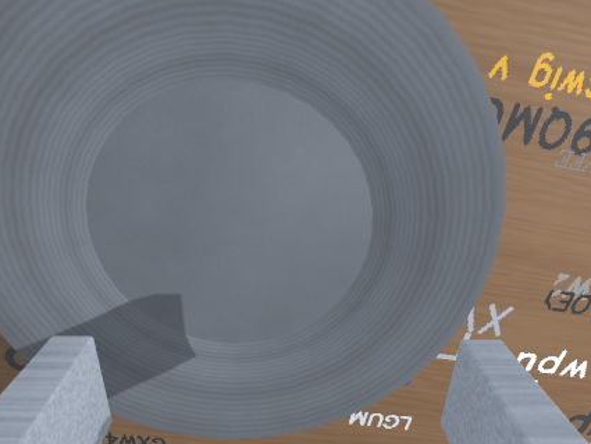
Question: Where along the depth axis is the surface at 232,57, counting from the camera?
Answer: approximately 0.106 meters

Question: whether the surface at 317,400 is farther from the viewer than the plate at 221,184
(Y/N)
Answer: Y

Question: From this vantage point, how far off is the surface at 419,422?
Answer: approximately 0.173 meters

Question: Which one is deeper in the image, the surface at 269,383 or the surface at 481,46?
Answer: the surface at 269,383

